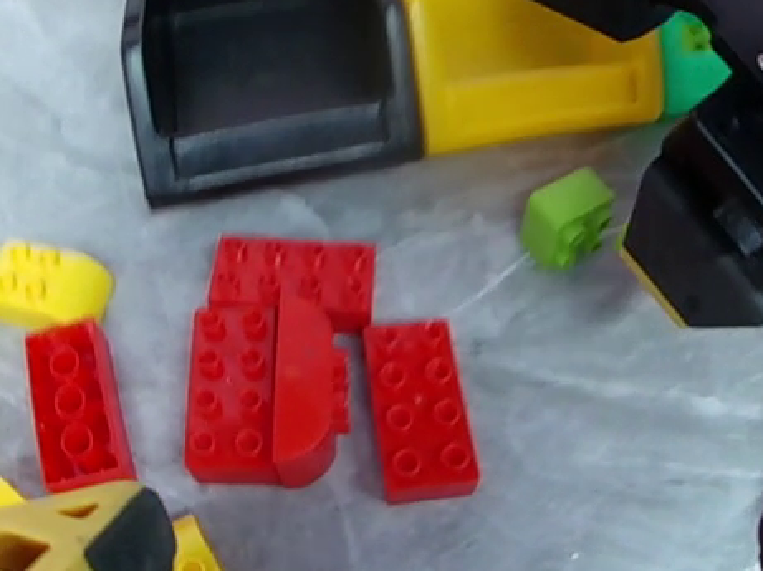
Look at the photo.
[request] To crop the green lego at pixel (565, 217) out of this picture while leaving the red lego at pixel (68, 361) in, which edge, right or left, should the crop come from?
A. right
B. left
[reply] A
[request] If I'm facing the camera, should I look to my right or left of the red lego at pixel (68, 361) to find the green lego at pixel (565, 217)?
A. right
B. left
[reply] B
